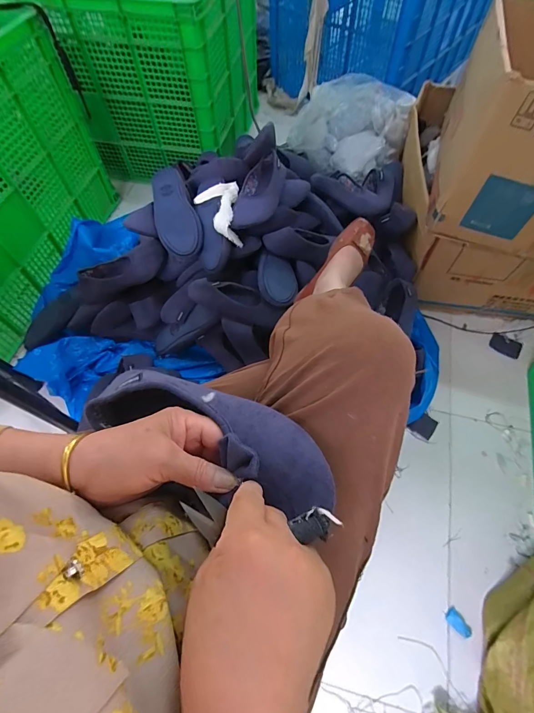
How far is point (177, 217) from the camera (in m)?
0.783
